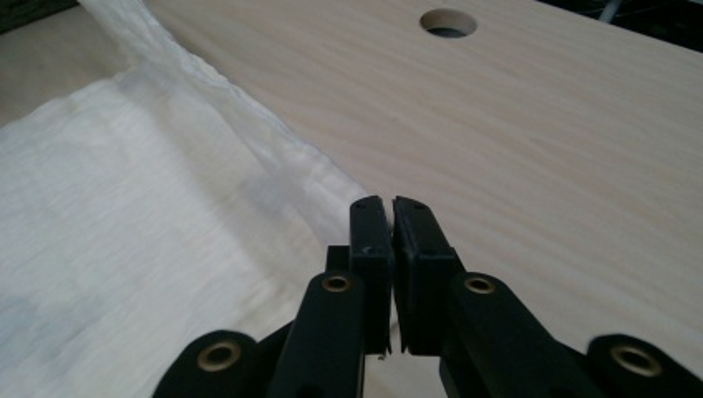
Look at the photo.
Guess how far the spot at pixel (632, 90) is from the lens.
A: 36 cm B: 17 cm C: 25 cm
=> C
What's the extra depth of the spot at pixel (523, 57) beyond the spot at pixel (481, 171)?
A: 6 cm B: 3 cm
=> A
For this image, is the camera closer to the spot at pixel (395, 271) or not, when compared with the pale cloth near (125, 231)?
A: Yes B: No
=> A
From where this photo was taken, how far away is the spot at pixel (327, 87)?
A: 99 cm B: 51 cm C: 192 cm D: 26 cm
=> D
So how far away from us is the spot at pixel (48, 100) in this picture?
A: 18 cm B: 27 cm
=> B
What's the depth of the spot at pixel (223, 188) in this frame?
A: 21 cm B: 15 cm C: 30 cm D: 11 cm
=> A
